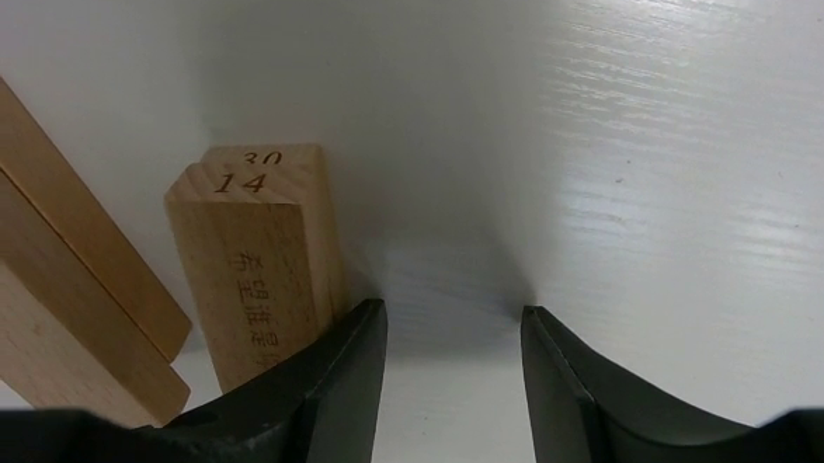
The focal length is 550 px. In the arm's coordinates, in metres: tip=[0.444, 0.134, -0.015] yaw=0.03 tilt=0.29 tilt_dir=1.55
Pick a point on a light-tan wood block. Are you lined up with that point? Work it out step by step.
Light-tan wood block: pixel (35, 166)
Where the gripper would land: (449, 310)
Error right in the picture ≈ -0.087 m
Error up in the picture ≈ 0.049 m
Picture right, in the arm's axes = (cos(yaw), sin(yaw)) = (cos(0.03), sin(0.03)) = (1.000, 0.030)
Picture up, in the arm's axes = (-sin(yaw), cos(yaw)) = (-0.030, 1.000)
Move = error right × picture right + error up × picture up = -0.087 × (1.000, 0.030) + 0.049 × (-0.030, 1.000) = (-0.088, 0.046) m
Target = tip + move = (0.444, 0.134) + (-0.088, 0.046) = (0.356, 0.180) m
Length of the move = √((-0.088)² + 0.046²) = 0.099 m
Lined up (within 0.02 m)? 0.099 ≥ 0.02, so no
